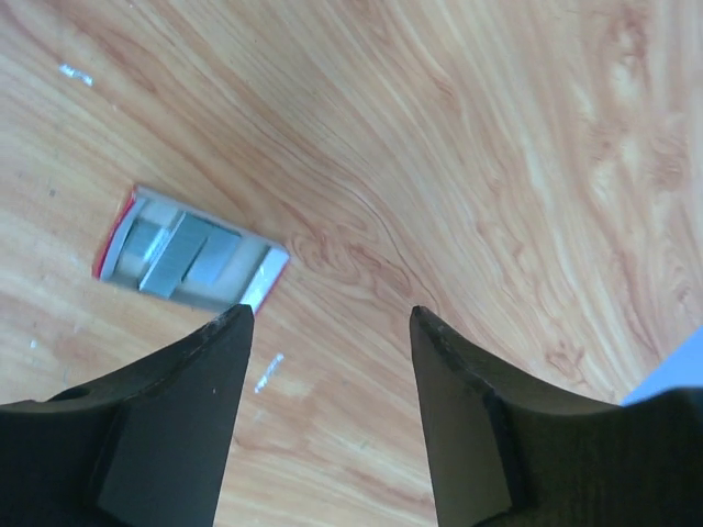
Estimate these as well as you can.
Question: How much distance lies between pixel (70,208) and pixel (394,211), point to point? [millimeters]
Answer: Roughly 136 mm

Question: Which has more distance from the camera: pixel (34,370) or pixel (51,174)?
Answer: Pixel (34,370)

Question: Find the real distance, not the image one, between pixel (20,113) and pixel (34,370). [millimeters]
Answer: Roughly 103 mm

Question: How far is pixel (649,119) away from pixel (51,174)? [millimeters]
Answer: Roughly 313 mm

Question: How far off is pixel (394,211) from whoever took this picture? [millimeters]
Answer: Roughly 212 mm

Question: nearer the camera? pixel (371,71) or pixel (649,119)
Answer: Pixel (371,71)

